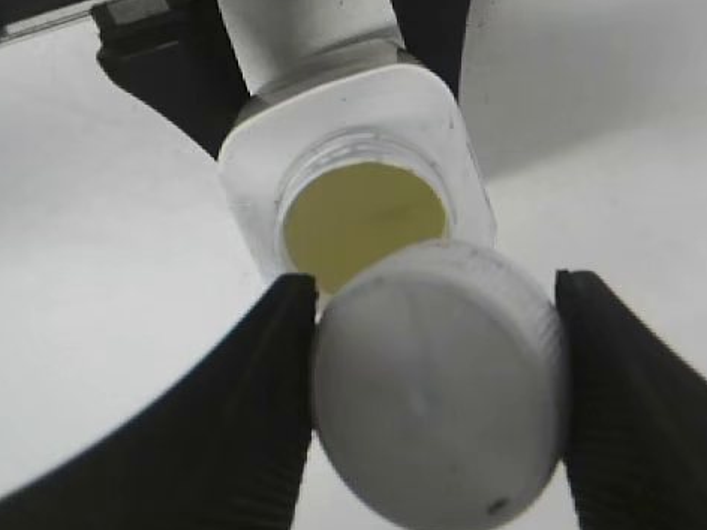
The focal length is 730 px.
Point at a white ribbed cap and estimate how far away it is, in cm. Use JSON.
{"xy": [439, 364], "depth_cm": 10.3}
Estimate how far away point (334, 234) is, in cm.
14.4
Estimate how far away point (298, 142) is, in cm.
16.5
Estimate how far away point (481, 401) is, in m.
0.10
